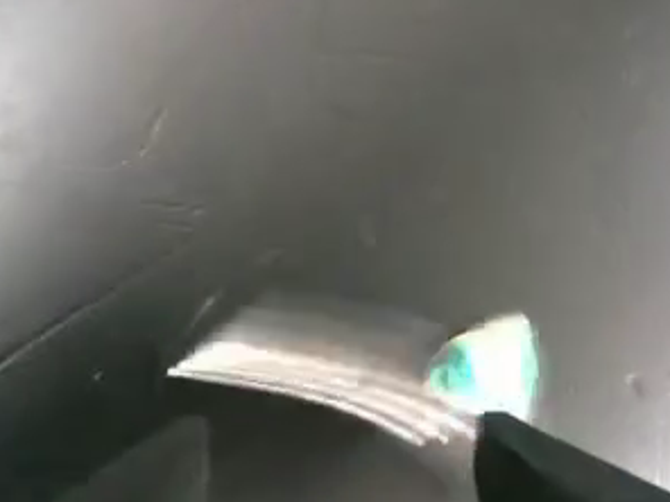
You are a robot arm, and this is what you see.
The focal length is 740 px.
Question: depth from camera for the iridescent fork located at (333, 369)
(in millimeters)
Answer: 118 millimeters.

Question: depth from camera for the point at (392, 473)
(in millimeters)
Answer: 121 millimeters.

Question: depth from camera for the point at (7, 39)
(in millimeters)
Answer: 105 millimeters.

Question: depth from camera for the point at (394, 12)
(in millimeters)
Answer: 125 millimeters.

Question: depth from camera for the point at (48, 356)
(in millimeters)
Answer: 105 millimeters.

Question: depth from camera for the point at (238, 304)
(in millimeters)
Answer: 115 millimeters.

